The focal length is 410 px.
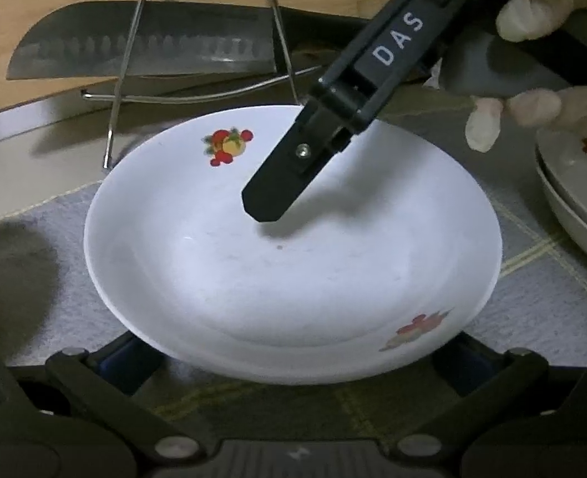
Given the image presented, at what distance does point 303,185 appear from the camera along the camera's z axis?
15.0 centimetres

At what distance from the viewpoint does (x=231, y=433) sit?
12.8 centimetres

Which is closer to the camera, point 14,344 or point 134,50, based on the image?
point 14,344

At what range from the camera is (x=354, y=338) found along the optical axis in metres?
0.156

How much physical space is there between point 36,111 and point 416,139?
0.980 feet

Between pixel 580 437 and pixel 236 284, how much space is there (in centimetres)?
14.4

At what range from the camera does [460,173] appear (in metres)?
0.190

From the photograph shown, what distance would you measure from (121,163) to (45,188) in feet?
0.284

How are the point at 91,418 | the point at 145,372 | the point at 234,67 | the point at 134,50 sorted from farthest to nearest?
the point at 234,67 → the point at 134,50 → the point at 145,372 → the point at 91,418

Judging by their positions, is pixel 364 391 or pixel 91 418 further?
pixel 364 391

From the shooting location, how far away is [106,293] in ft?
0.426

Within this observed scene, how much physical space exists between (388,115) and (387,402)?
24.0 centimetres

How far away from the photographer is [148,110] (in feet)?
1.029

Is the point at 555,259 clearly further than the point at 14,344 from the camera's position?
Yes

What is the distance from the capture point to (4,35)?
182 mm

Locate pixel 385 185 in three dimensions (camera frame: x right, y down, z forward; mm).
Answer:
(49, -28, 214)

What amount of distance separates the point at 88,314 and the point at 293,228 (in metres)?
0.104

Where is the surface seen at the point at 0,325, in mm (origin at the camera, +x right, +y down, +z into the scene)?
(-133, 40, 150)

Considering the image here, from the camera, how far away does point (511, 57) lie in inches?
5.86

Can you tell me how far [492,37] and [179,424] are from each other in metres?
0.194

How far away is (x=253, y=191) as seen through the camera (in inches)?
6.17

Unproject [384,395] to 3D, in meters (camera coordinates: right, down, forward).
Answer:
(0.033, 0.057, 0.141)

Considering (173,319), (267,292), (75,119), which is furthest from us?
(75,119)
